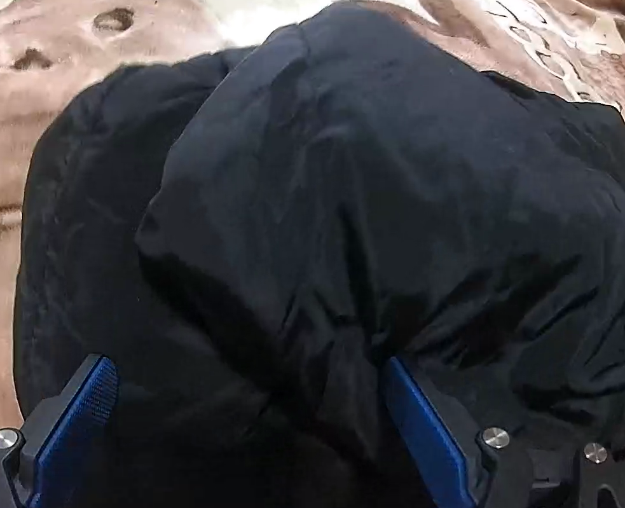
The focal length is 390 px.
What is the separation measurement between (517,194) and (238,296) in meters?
0.096

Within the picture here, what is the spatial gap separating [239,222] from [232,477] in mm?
75

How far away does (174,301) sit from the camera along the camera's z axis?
0.352 ft

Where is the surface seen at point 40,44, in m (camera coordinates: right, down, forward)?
(-0.187, -0.153, 0.200)

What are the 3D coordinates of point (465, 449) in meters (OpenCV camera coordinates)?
(0.034, 0.041, 0.071)

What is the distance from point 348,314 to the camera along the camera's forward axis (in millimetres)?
110

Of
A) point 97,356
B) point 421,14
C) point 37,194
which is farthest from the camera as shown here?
point 421,14

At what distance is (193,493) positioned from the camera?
0.097 metres

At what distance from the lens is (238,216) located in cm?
10.4

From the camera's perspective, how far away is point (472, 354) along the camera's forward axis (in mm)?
117

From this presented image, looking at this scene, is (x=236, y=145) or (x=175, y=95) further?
(x=175, y=95)

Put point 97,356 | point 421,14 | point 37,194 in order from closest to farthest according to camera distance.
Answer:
point 97,356 < point 37,194 < point 421,14

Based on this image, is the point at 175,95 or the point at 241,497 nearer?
the point at 241,497

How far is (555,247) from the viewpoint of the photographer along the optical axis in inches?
4.58

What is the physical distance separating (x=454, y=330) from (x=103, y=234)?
11.4 centimetres

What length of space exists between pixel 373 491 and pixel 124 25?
31.5 centimetres

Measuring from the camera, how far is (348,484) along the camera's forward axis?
0.103 m

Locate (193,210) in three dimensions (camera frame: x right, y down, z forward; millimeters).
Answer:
(-32, -12, 103)

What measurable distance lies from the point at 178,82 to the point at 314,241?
0.084 metres

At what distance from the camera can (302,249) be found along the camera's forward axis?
0.353ft

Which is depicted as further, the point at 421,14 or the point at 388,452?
the point at 421,14

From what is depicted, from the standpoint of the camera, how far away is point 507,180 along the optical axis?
0.120m

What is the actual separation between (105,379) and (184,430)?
1.08 inches
